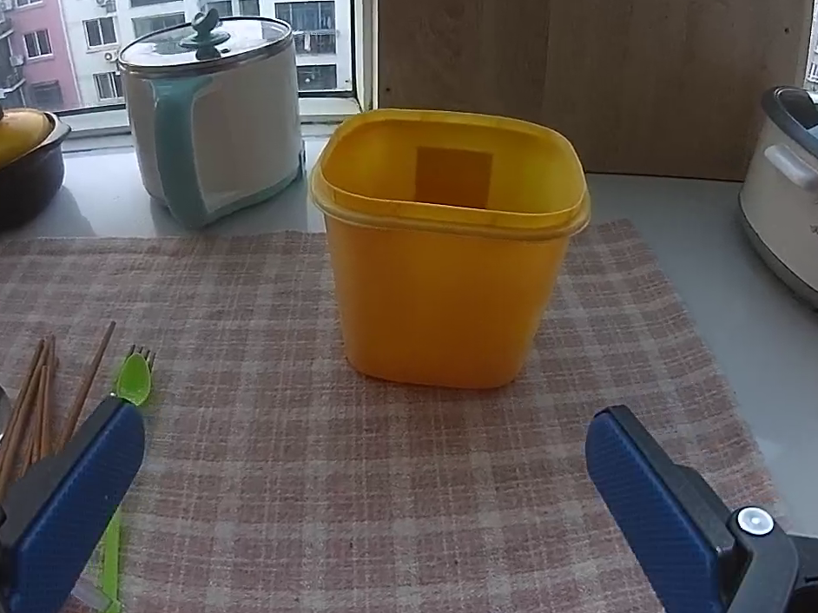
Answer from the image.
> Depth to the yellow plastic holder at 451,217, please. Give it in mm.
~242 mm
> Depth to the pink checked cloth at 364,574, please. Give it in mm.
~238 mm
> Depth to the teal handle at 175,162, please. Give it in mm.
~404 mm
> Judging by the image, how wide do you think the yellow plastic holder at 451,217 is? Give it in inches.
~4.7 in
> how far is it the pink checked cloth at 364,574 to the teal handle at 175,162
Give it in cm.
~32.4 cm
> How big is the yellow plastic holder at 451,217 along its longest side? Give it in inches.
~6.8 in
